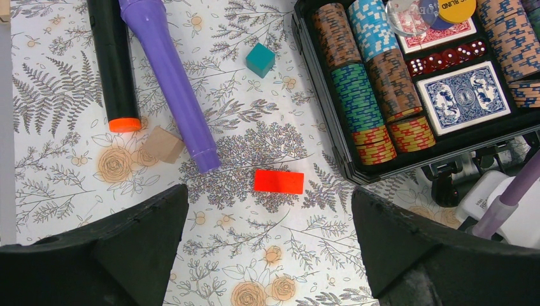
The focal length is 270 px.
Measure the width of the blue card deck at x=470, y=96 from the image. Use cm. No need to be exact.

9cm

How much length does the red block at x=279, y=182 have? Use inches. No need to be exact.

2in

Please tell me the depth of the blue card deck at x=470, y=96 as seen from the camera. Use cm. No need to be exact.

31cm

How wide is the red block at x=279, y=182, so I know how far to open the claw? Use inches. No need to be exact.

1in

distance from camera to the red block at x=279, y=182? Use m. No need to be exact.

0.31m

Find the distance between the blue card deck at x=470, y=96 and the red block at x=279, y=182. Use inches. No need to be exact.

9in

